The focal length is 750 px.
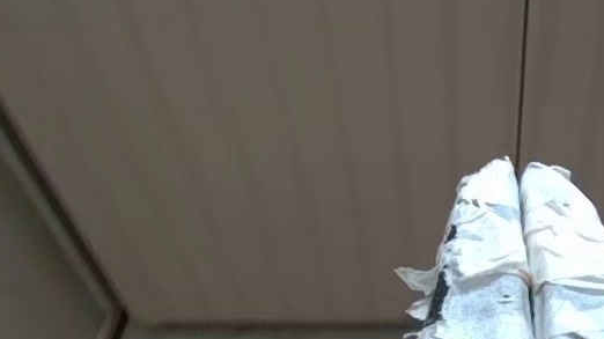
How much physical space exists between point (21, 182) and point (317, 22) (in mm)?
369

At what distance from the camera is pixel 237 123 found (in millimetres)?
637

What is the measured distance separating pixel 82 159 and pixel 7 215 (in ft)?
0.374

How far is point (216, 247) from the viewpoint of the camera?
76.7 centimetres

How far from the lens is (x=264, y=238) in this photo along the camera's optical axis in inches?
29.30

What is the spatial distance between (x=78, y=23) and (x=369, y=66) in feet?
0.699

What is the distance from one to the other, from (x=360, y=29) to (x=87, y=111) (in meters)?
0.248

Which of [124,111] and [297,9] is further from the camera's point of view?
[124,111]

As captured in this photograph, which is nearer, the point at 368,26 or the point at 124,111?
the point at 368,26

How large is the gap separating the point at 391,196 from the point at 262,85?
0.502ft

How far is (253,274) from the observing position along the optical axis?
0.790 meters

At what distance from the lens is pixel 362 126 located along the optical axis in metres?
0.614

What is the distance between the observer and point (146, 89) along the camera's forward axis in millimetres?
632

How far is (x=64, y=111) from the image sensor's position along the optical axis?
2.193ft

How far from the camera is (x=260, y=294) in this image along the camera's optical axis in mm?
817

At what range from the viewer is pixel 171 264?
80.0 cm

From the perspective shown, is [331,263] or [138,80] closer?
[138,80]

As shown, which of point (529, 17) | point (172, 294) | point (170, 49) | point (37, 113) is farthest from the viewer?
point (172, 294)

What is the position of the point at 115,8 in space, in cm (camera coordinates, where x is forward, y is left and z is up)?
(58.1, 12.7, 11.2)

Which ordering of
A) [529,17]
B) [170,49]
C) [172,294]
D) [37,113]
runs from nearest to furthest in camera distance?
[529,17]
[170,49]
[37,113]
[172,294]

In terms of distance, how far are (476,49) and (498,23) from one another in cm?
2.7

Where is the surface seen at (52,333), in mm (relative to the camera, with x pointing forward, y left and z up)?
(826, 251, -172)

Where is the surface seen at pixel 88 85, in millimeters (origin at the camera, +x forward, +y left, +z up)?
(641, 162, 64)
